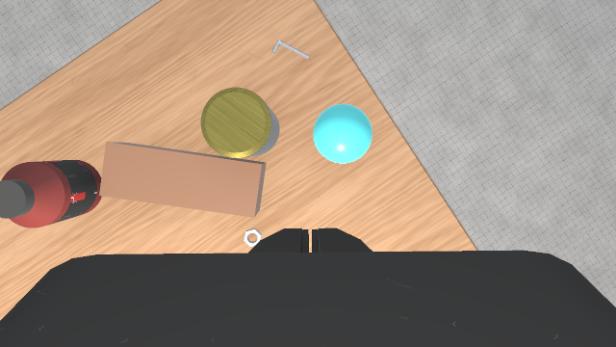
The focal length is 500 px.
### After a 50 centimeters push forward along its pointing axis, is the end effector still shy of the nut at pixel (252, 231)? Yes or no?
no

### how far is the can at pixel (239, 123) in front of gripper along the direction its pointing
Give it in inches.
The forward distance from the fingertips along the approach axis to the can at pixel (239, 123) is 8.6 inches.

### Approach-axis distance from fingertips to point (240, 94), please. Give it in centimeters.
Point (240, 94) lies ahead of the gripper tips, along the gripper axis, by 22.5 centimeters.

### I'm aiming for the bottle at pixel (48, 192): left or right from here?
From the hand's current position, the bottle at pixel (48, 192) is to the left.

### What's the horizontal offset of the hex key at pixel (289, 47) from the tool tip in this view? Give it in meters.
Seen from the wrist camera, the hex key at pixel (289, 47) is offset from the fingertips by 0.019 meters left.

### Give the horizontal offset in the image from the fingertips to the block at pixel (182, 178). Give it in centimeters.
To be in line with the block at pixel (182, 178), the fingertips should slide 11.5 centimeters left.

